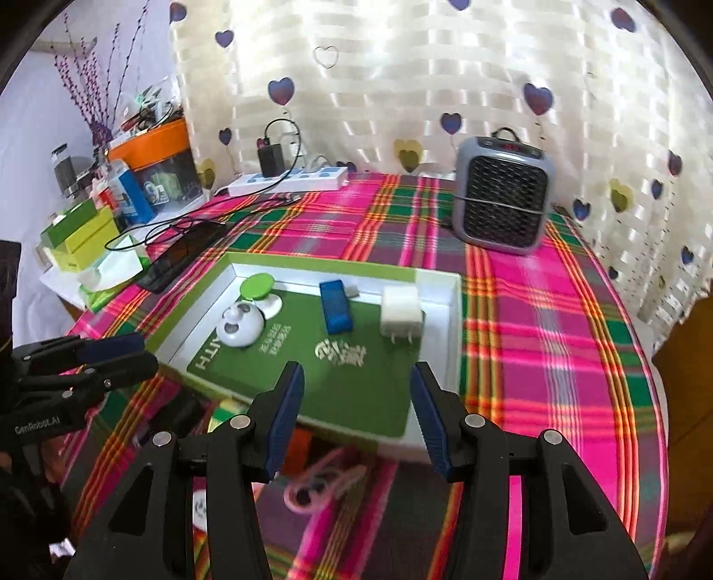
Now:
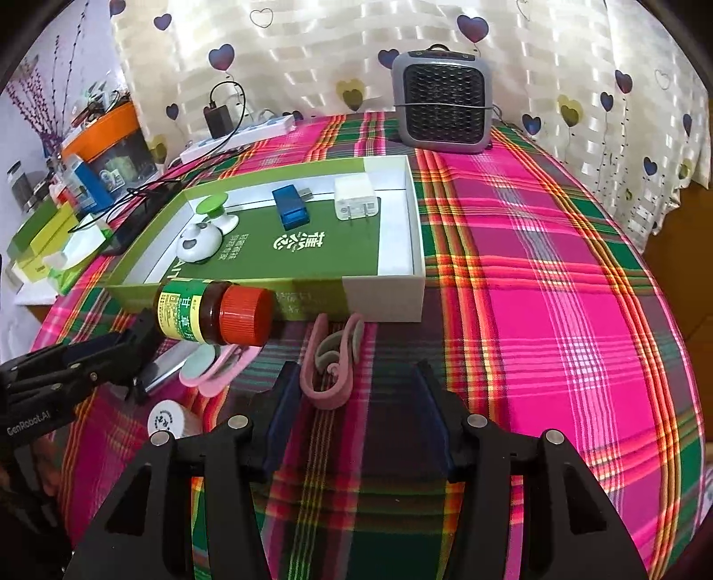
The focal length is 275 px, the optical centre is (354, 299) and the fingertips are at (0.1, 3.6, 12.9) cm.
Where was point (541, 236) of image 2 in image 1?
[567, 376]
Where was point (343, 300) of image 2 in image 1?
[375, 449]
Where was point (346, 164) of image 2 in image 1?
[397, 271]
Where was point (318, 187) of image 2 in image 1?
[366, 286]
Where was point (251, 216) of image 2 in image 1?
[295, 302]
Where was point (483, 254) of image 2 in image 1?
[508, 397]
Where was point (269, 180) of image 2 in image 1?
[318, 268]
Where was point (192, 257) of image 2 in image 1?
[233, 342]
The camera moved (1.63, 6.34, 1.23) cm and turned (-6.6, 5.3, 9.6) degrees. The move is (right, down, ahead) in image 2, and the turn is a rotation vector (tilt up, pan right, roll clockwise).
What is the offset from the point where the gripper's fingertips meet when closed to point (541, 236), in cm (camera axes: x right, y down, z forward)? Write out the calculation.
Same point in image 1: (567, 376)
Lens distortion: too large to triangulate
Depth by eye ≈ 17.7 cm
Right of the camera ≈ 14.8 cm
Down from the camera ≈ -5.0 cm
Offset = (right, down, depth) − fingertips = (14.8, -5.0, 17.7) − (0.1, 3.6, 12.9) = (14.7, -8.6, 4.8) cm
Would closing now pinch that exact spot? no
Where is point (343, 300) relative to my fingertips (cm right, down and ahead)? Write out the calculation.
Same point in image 1: (375, 449)
Lens distortion: too large to triangulate
Depth by eye ≈ 13.4 cm
Right of the camera = (x − centre x) × depth ÷ focal length = (343 − 354) × 13.4 ÷ 275 = -0.5 cm
Down from the camera = (y − centre y) × depth ÷ focal length = (300 − 299) × 13.4 ÷ 275 = 0.0 cm
Offset = (right, down, depth) − fingertips = (-0.5, 0.0, 13.4) − (0.1, 3.6, 12.9) = (-0.6, -3.6, 0.5) cm
Would closing now pinch that exact spot? no
